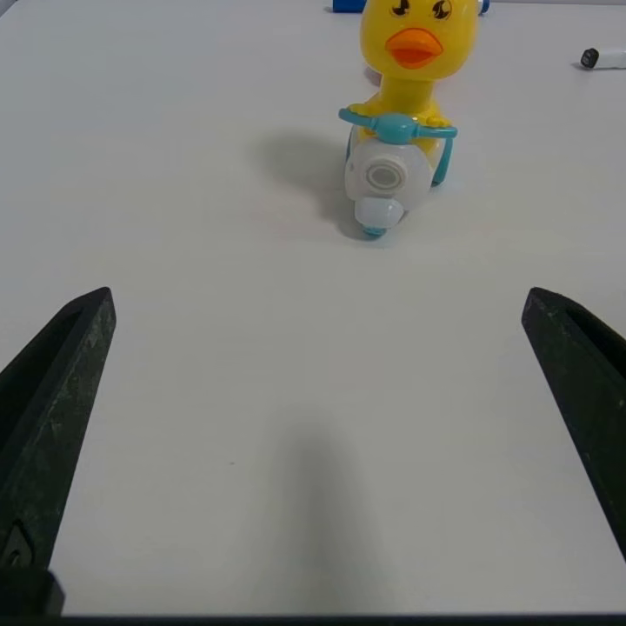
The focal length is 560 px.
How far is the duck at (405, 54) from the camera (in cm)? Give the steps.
Actual size ~ 4.4 cm
Edge pixels: (361, 47), (462, 64)
Apparent size = sqrt((462 - 361)**2 + (64 - 47)**2) = 102 px
Distance from the camera = focal length * actual size / apparent size = 560 * 4.4 / 102 = 24.2 cm
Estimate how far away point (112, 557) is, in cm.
17.1
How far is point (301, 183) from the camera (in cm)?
31.9
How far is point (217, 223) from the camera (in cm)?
29.1
